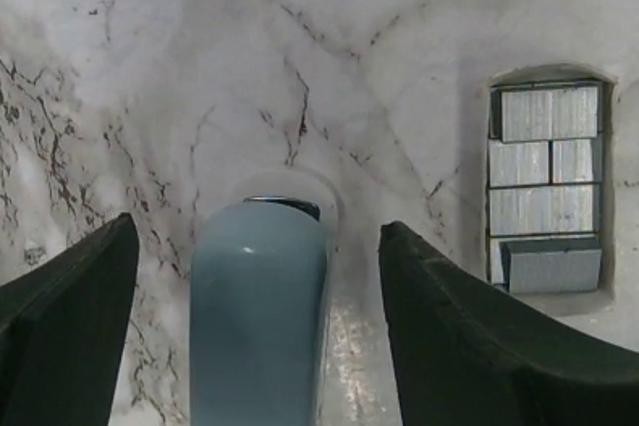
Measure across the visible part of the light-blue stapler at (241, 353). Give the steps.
Physical span ≈ 2.7 cm
Endpoints: (190, 348), (322, 361)
Span in the image = √((322 - 190)² + (361 - 348)²) = 133 px
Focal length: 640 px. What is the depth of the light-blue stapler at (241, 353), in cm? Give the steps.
Distance = focal length · physical span / span in the image = 640 · 2.7 / 133 = 13.0 cm
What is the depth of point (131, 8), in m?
0.17
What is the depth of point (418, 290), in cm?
11.0
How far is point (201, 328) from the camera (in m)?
0.13
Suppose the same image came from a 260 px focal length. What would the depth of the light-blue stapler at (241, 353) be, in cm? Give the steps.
Distance = focal length · physical span / span in the image = 260 · 2.7 / 133 = 5.3 cm
